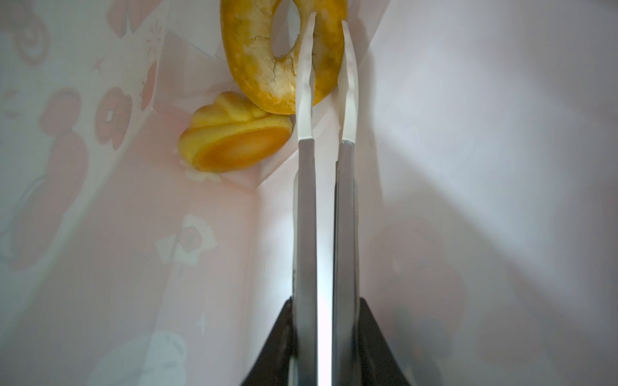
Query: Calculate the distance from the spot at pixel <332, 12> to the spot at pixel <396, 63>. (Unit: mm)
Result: 45 millimetres
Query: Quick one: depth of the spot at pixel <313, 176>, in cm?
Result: 8.6 centimetres
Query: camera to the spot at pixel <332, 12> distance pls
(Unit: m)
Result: 0.118 metres
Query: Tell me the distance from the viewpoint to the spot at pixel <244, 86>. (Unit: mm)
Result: 145 millimetres
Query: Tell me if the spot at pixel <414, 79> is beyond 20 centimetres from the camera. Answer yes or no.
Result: No
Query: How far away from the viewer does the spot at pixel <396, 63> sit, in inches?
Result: 4.3 inches
